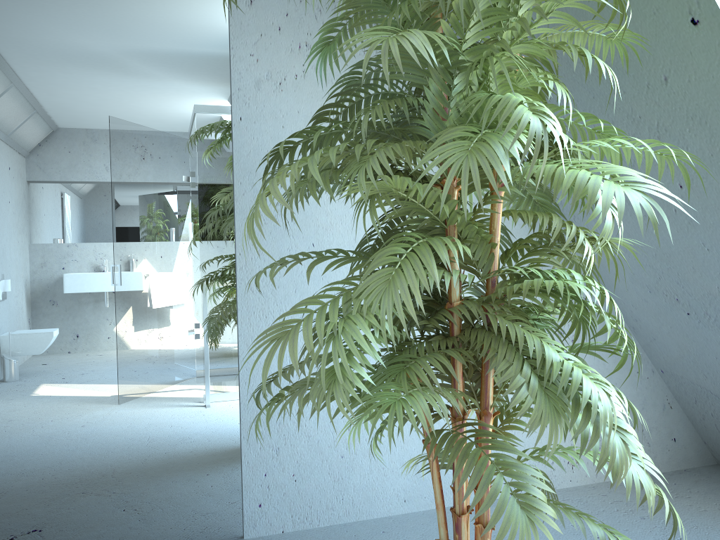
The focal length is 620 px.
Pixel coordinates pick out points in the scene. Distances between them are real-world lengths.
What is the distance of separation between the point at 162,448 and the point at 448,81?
5.40ft

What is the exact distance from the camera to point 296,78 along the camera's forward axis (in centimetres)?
232

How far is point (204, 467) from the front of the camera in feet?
7.42

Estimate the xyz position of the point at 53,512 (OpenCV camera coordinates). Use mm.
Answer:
(-1041, 824, 2114)

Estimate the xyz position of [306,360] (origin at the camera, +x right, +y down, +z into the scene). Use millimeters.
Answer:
(-93, 156, 1077)

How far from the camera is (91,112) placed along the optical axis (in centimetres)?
213

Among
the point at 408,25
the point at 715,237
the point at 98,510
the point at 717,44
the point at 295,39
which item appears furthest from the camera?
the point at 295,39

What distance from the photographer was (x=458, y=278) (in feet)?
4.30

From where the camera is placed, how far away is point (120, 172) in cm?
216

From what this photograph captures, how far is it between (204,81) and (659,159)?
154 centimetres

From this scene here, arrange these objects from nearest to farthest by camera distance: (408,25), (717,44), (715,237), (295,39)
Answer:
(408,25) → (717,44) → (715,237) → (295,39)

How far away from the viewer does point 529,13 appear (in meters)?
1.06

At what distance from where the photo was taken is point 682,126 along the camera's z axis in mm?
1823

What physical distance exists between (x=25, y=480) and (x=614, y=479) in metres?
1.87

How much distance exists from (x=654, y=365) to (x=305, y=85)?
1.98 meters

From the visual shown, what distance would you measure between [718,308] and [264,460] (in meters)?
1.74

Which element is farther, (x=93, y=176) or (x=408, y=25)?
(x=93, y=176)

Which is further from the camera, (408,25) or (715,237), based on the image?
(715,237)

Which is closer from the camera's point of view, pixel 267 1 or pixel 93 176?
pixel 93 176

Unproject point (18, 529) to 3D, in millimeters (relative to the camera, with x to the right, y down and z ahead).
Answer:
(-1141, 868, 2084)

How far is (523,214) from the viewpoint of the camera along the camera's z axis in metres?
1.37

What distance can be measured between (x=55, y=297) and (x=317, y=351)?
1408mm

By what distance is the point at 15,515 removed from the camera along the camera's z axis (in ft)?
6.82
